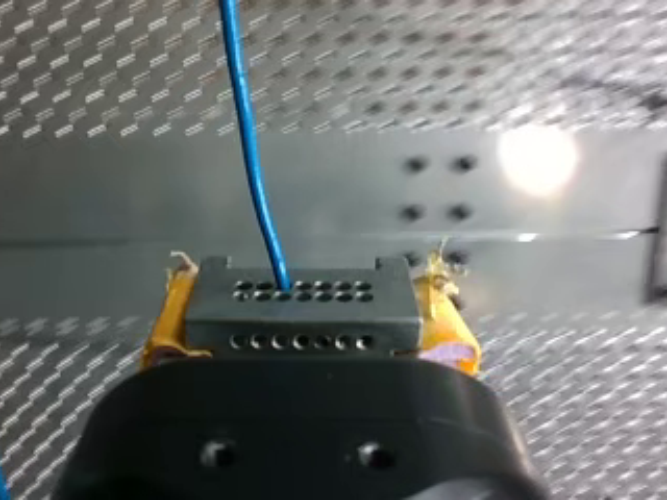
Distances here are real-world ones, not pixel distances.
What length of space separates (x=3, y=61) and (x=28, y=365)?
0.641ft

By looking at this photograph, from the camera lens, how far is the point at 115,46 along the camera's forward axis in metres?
0.371

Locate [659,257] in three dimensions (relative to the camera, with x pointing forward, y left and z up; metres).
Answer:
(0.418, -0.211, -0.005)

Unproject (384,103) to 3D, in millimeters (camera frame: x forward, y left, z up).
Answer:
(388, -31, 91)

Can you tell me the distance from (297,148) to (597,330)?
9.24 inches

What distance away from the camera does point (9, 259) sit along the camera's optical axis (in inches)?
15.50

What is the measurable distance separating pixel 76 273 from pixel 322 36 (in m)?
0.216

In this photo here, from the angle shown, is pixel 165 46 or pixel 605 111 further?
pixel 605 111

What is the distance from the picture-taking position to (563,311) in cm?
42.5

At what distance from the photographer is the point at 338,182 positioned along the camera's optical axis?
397 mm

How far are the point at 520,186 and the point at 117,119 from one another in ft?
0.838

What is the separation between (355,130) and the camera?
0.391 metres

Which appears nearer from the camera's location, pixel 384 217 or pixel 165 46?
pixel 165 46

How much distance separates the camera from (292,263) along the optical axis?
406mm

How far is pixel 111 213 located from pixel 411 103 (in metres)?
0.201

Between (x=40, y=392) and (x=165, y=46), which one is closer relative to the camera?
(x=165, y=46)

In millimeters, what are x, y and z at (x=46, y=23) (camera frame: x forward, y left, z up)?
(366, 170, 134)

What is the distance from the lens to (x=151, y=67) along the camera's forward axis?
0.375 metres

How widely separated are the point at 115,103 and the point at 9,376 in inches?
7.74

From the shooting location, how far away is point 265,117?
385 mm

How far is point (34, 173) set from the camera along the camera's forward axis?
38.4cm
